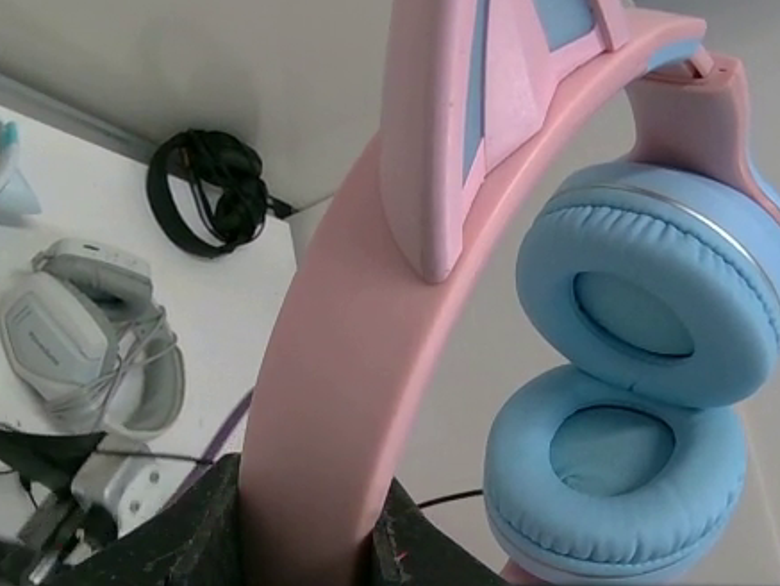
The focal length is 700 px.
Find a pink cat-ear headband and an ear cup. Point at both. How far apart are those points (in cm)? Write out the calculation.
Pink cat-ear headband: pixel (664, 252), depth ≈ 18.0 cm
Ear cup: pixel (613, 485), depth ≈ 22.4 cm
Offset across the image ≈ 6.6 cm
Depth offset = 22.4 - 18.0 = 4.4 cm
Distance = sqrt(offset across the image^2 + depth offset^2) = sqrt(6.6^2 + 4.4^2) = 7.9 cm
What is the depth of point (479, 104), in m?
0.100
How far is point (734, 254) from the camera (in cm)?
17.7
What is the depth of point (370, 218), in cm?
10.8
